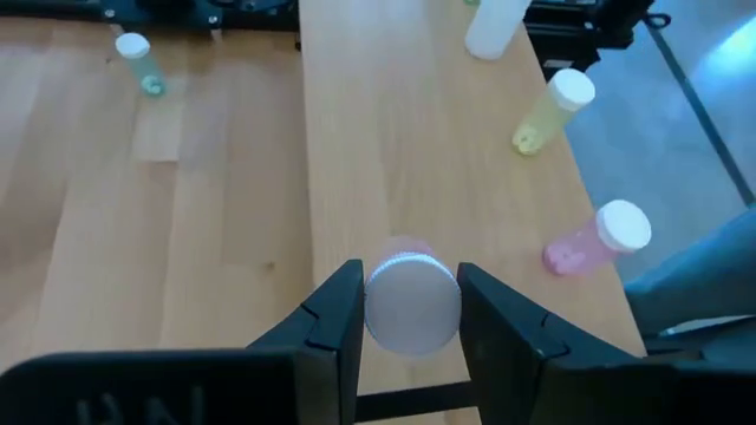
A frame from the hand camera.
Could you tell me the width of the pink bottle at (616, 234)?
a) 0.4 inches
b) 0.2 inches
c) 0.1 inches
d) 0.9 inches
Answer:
d
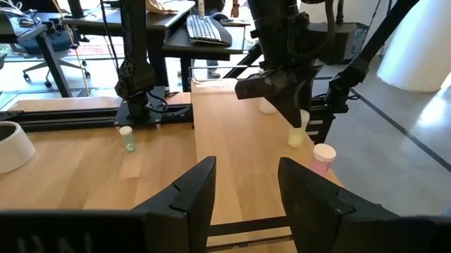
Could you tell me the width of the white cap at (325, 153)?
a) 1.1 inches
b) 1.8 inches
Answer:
a
